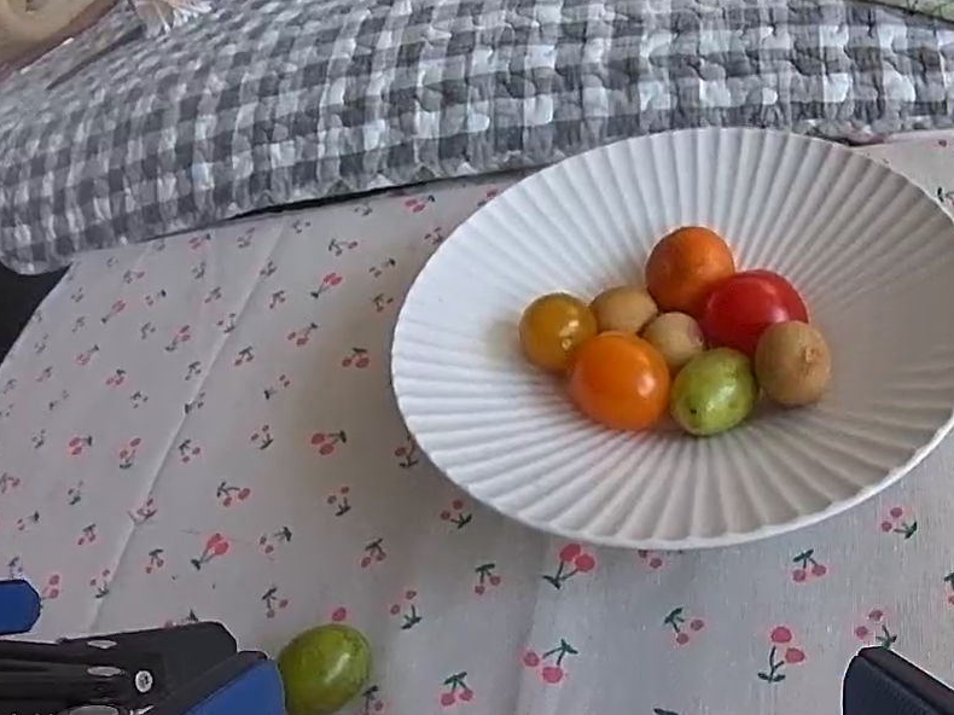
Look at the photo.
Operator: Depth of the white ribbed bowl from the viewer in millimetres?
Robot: approximately 315 millimeters
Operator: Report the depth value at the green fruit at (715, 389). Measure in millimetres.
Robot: approximately 298 millimeters
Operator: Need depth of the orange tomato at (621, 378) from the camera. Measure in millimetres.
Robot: approximately 307 millimeters
